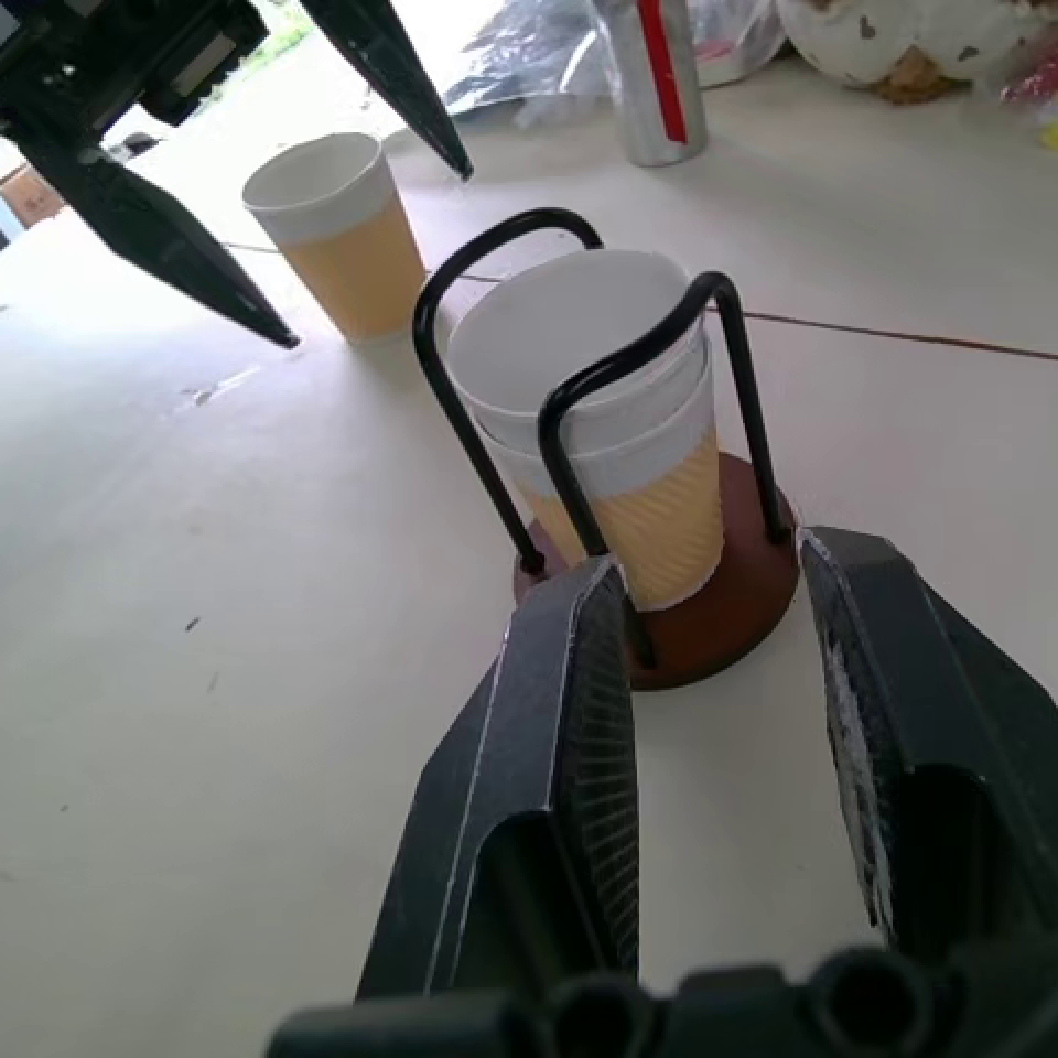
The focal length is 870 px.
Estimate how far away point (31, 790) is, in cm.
28.8
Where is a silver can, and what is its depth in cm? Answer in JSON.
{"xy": [646, 80], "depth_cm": 47.2}
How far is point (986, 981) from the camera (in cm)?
5.2
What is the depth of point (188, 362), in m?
0.45
